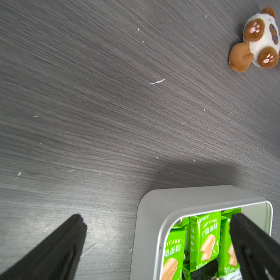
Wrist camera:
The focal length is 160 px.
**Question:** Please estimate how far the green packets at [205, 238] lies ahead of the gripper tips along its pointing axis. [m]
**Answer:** 0.053 metres ahead.

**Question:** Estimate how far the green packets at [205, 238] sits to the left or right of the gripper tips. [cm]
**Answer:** Roughly 6.3 centimetres right for the green packets at [205, 238].

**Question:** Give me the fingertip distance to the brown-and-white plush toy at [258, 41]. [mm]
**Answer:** That's about 285 millimetres.

